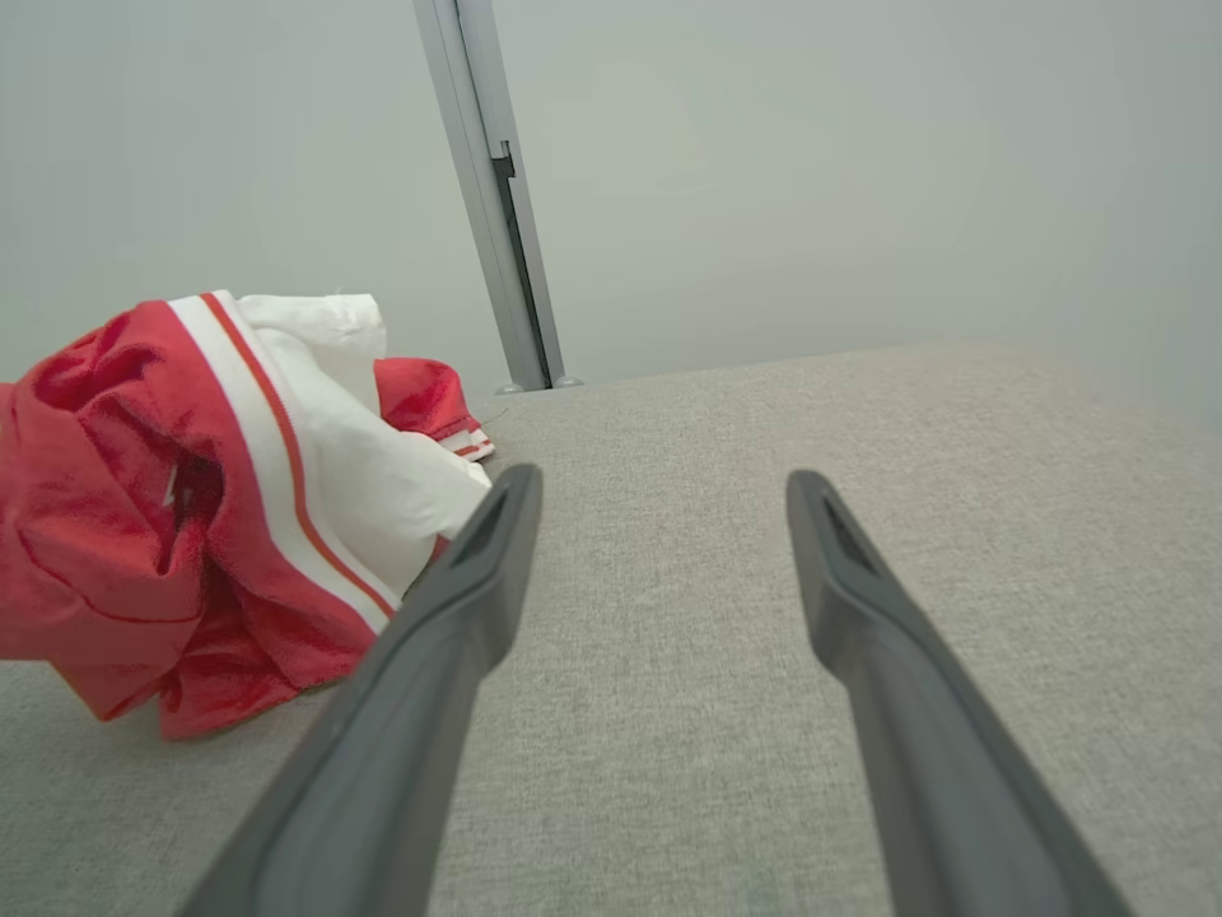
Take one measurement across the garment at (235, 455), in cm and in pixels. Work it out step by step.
Physical size ≈ 13.8 cm
Opposite edges: (155, 697), (288, 296)
Size in the image = √((288 - 155)² + (697 - 296)²) = 422 px
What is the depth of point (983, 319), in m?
0.720
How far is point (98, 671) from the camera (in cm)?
17.8
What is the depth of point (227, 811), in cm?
18.4
